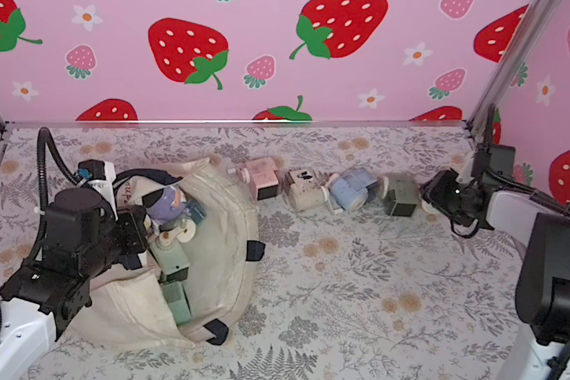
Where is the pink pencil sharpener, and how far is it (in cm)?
(263, 171), 107.6 cm
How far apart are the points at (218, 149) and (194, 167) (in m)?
0.325
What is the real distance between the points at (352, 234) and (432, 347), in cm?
25.5
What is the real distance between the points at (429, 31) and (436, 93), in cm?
18.7
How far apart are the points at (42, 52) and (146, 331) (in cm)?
66.4
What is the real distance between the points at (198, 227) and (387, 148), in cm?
50.9
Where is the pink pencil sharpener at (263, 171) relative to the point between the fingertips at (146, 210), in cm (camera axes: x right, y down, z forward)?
21.6, -6.5, 25.5
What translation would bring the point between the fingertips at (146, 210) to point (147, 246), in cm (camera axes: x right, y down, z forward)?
1.3, 4.5, -9.6
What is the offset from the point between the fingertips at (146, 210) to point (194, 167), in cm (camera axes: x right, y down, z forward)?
7.5, -7.2, 5.5
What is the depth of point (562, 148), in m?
0.958
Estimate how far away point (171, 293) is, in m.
0.881
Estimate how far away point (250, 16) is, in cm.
105.5
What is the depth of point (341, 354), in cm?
88.4
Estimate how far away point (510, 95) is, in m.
1.160
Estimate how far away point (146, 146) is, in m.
1.196
